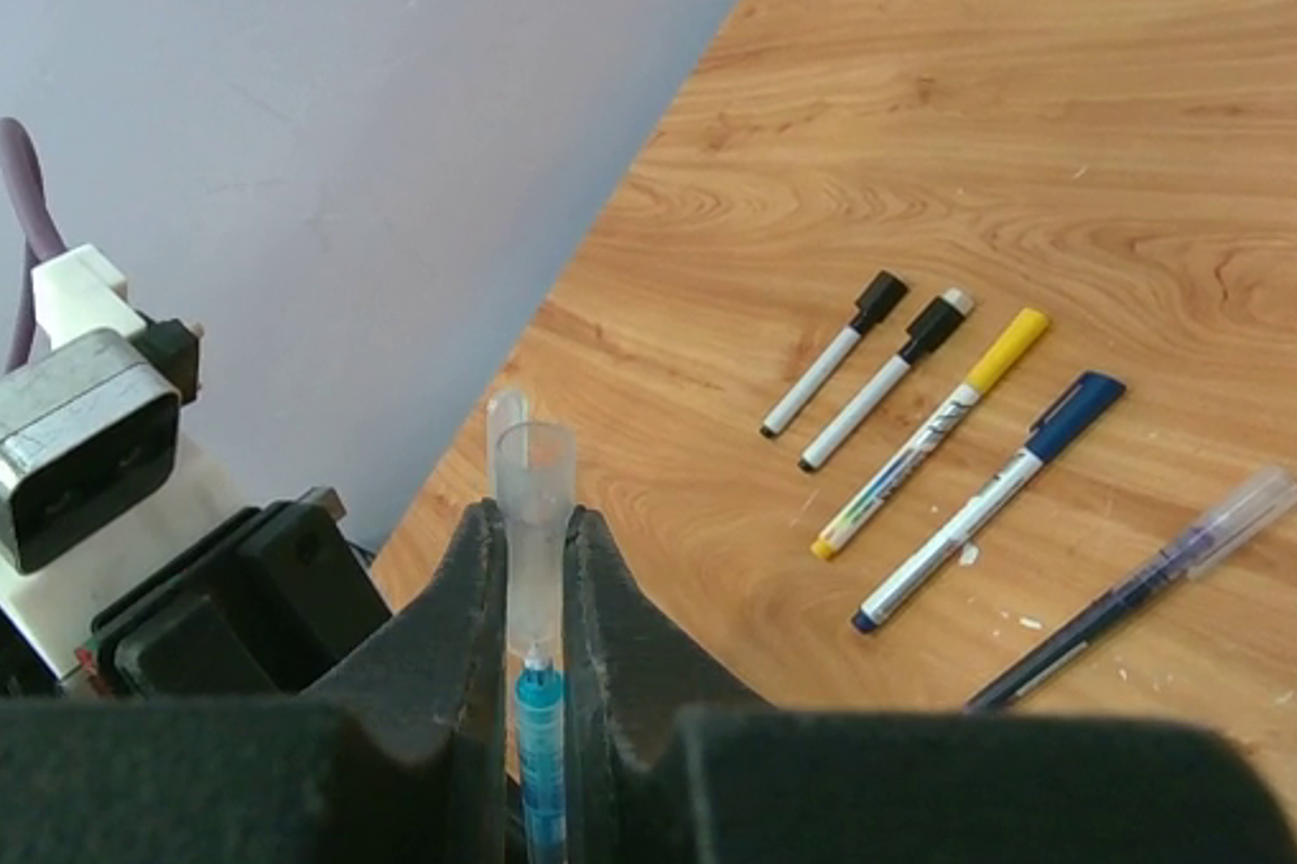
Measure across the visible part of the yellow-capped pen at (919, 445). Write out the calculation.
Physical size ≈ 14.2 cm
Edge pixels: (819, 557), (1042, 311)
Apparent size = sqrt((1042 - 819)^2 + (557 - 311)^2) = 332 px
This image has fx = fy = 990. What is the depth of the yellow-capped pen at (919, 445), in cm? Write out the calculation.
Depth = focal length * physical size / apparent size = 990 * 14.2 / 332 = 42.3 cm
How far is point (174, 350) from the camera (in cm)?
22.1
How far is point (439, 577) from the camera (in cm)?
11.2
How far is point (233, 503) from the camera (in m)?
0.25
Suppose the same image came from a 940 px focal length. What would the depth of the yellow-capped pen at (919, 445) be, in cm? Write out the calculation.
Depth = focal length * physical size / apparent size = 940 * 14.2 / 332 = 40.2 cm
